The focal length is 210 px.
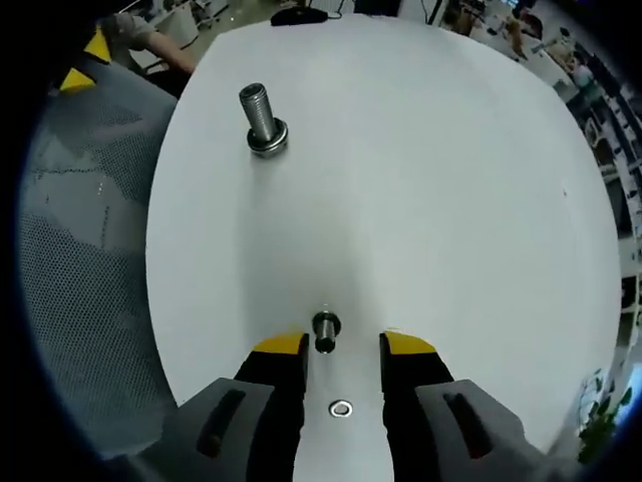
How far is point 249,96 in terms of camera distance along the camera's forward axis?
0.112 m

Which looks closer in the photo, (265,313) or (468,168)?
(265,313)

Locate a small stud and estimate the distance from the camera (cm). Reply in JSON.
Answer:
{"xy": [324, 331], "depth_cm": 11.0}

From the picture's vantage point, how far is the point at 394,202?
0.172 meters

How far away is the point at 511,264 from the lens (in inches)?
6.60

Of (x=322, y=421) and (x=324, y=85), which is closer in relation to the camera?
(x=322, y=421)

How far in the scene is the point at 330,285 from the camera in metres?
0.157

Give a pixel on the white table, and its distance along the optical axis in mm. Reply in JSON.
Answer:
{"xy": [441, 191], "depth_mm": 177}

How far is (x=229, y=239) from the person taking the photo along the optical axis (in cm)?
16.0

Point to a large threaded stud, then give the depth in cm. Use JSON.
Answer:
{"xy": [263, 123], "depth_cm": 14.0}

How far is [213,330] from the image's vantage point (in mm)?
144

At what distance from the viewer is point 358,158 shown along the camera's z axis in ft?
0.587

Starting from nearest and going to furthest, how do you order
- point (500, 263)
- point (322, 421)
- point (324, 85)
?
point (322, 421) → point (500, 263) → point (324, 85)

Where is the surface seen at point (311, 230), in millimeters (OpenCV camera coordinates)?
(-20, -8, 164)

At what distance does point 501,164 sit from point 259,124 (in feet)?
0.885

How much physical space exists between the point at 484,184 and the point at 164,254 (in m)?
0.334

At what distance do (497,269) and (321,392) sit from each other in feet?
0.649

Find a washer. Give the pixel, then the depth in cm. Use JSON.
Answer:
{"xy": [341, 408], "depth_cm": 13.7}

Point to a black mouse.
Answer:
[301,14]

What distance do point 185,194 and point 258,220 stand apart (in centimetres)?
9.0

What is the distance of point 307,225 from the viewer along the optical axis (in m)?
0.165

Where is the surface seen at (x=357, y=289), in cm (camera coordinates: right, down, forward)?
(1.6, 3.7, 15.7)
